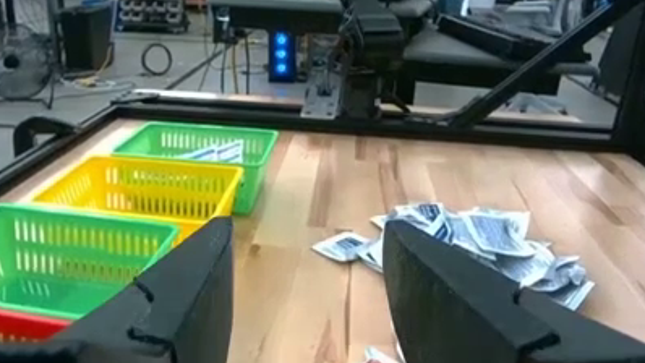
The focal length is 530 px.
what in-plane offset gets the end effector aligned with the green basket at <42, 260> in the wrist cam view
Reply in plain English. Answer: To line the gripper up with the green basket at <42, 260>, it should move 0.182 meters left and 0.162 meters down.
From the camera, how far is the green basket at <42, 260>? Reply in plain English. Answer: Relative to the camera, the green basket at <42, 260> sits at a depth of 0.402 meters.
